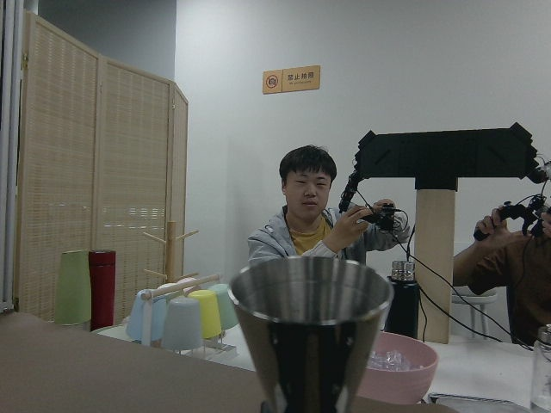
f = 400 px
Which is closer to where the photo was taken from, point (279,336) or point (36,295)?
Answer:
point (279,336)
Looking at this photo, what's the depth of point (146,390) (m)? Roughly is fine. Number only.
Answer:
0.5
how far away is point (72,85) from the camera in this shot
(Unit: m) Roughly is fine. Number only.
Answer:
1.5
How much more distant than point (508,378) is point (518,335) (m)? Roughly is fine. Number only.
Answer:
0.5
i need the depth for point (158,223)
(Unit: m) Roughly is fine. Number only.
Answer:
2.0
